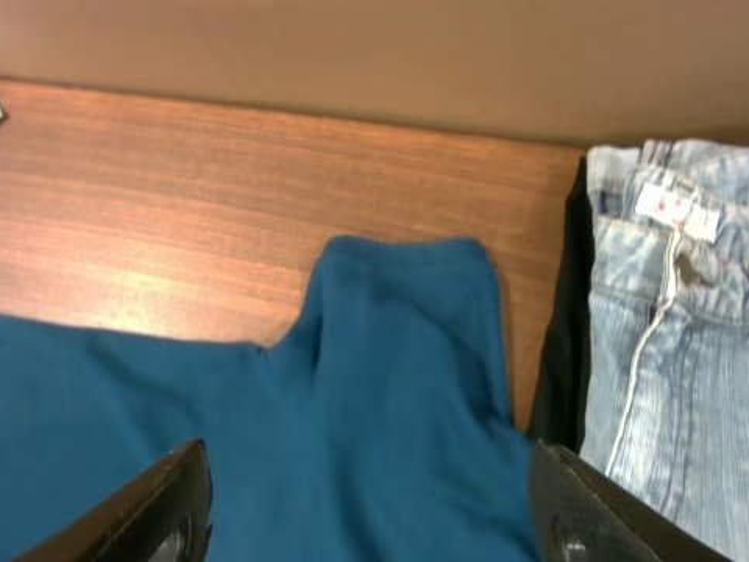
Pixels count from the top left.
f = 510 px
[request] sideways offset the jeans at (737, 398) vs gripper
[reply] 17.8cm right
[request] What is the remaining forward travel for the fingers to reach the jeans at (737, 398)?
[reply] ~13.3cm
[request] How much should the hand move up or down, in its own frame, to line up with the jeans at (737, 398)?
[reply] 8.8cm down
